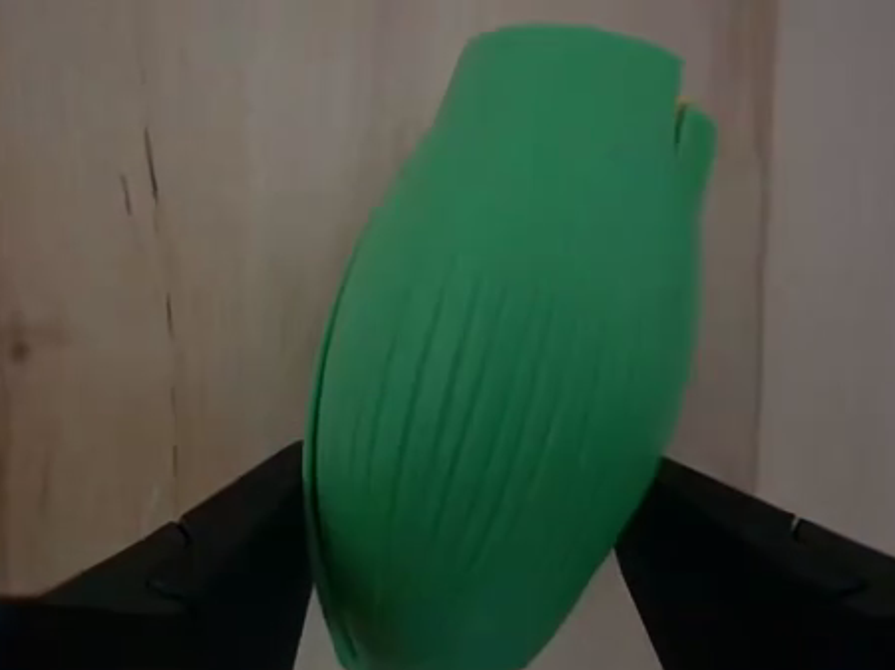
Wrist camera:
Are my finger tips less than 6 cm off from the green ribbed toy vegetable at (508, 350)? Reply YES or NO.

YES

